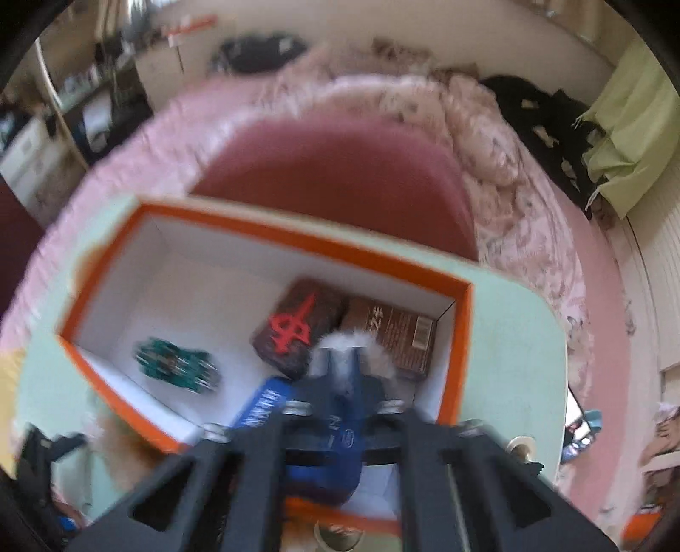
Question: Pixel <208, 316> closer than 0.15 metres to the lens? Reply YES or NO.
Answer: NO.

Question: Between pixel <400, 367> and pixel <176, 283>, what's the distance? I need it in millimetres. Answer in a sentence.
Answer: Pixel <400, 367> and pixel <176, 283> sit about 204 millimetres from each other.

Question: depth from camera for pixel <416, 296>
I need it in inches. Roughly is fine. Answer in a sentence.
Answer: The distance between the lens and pixel <416, 296> is 7 inches.

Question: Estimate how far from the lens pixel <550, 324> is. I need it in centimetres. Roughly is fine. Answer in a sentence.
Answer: From the viewpoint of this photo, pixel <550, 324> is 20 centimetres away.

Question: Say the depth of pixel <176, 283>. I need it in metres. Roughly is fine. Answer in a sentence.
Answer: Pixel <176, 283> is at a depth of 0.21 metres.

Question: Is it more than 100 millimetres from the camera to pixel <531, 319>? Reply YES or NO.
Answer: YES.

